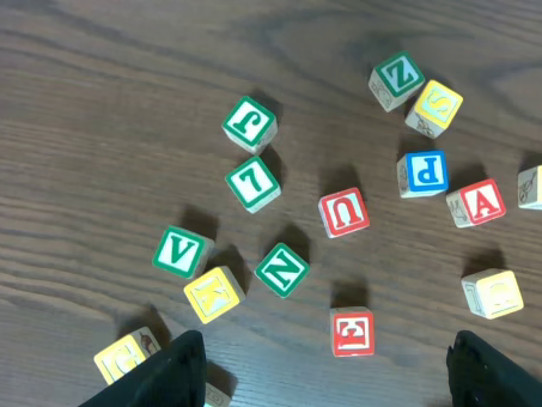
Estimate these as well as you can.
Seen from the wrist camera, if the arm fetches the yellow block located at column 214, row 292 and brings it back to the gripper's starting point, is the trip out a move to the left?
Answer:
yes
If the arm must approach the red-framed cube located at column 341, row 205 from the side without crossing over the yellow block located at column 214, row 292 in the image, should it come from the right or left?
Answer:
right
